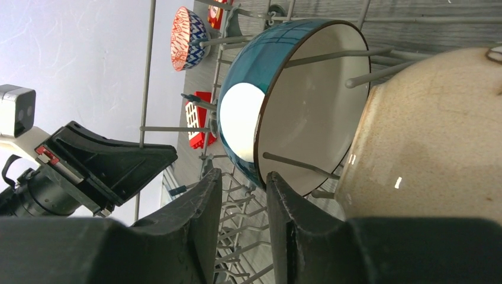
In the photo, the tan bowl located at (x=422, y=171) is found to the right of the gripper.
